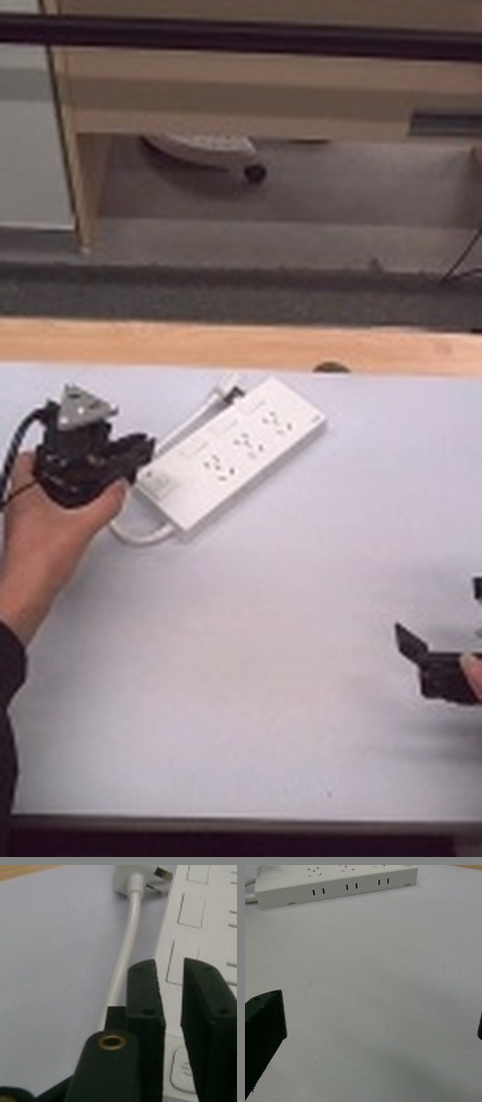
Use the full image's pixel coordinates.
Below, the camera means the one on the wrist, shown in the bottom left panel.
[request] Range to the surface at (x=211, y=876) (meters)? Answer in a sentence.
[reply] Its depth is about 0.224 m.
[request] Estimate the distance that separates the surface at (x=13, y=911) and the plug at (x=139, y=873). Measure in meters. Tell me briefly.
[reply] ~0.088 m
[request] Tell me the distance from the viewpoint to the surface at (x=13, y=911). Measure in meters. Tell me briefly.
[reply] Depth: 0.230 m.
[request] How far is it from the surface at (x=211, y=876) over to the surface at (x=234, y=908) (meters)? Tell me briefly.
[reply] 0.033 m
